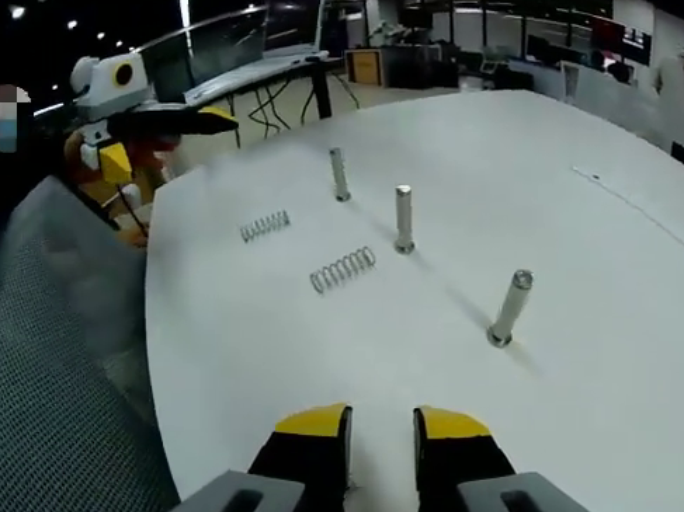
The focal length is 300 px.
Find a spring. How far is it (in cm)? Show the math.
Position in the image: (357, 263)
Edge pixels: (312, 285), (373, 254)
Apparent size = √((373 - 312)² + (285 - 254)²) = 68 px
Physical size ≈ 5.7 cm
Depth = focal length × physical size / apparent size = 300 × 5.7 / 68 = 25.1 cm
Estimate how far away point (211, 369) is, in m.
0.18
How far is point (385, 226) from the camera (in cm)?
28.0
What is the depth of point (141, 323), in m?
0.23
